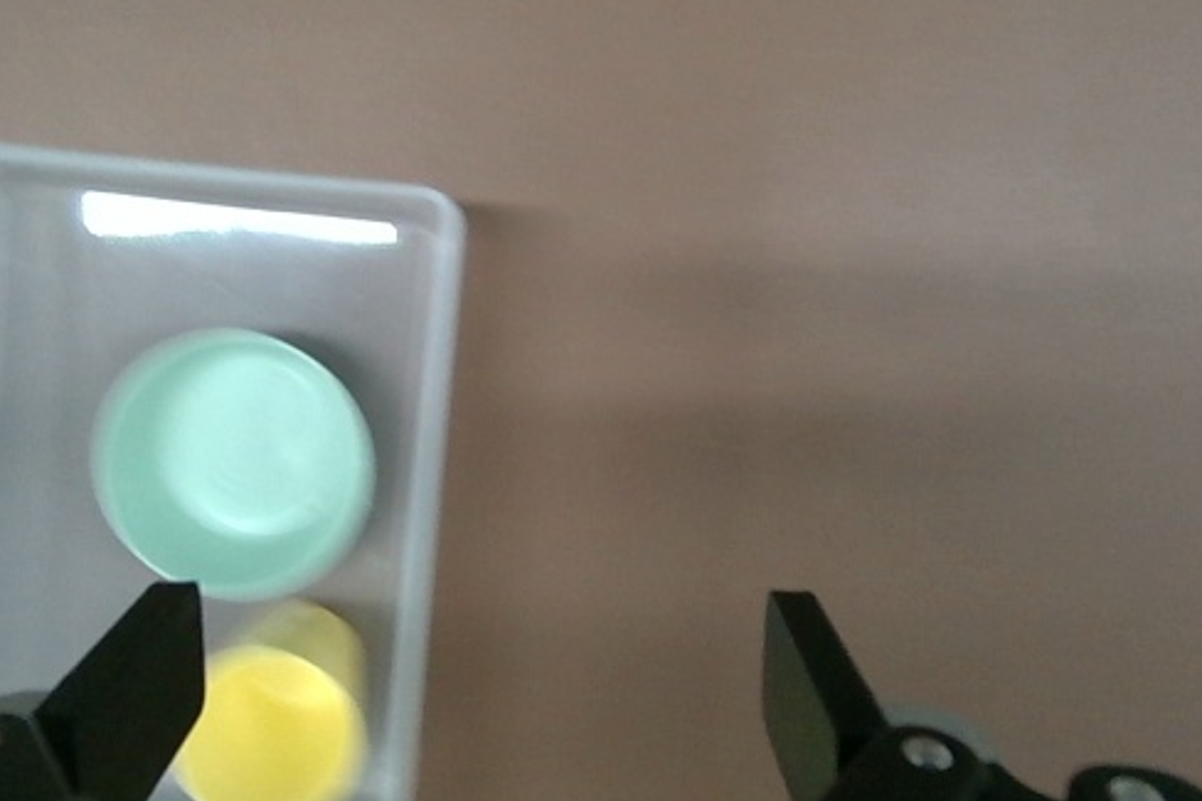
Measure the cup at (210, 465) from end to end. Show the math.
Physical size: about 12.9 cm
Edge pixels: (94, 465), (373, 465)
Size in pixels = 373 - 94 = 279 px
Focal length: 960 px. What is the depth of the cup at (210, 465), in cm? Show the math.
Distance from the camera = focal length * physical size / size in pixels = 960 * 12.9 / 279 = 44.4 cm
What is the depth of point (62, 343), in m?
0.47
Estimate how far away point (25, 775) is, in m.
0.10
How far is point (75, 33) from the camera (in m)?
0.46
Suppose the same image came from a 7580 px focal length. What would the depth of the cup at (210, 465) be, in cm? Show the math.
Distance from the camera = focal length * physical size / size in pixels = 7580 * 12.9 / 279 = 350.5 cm
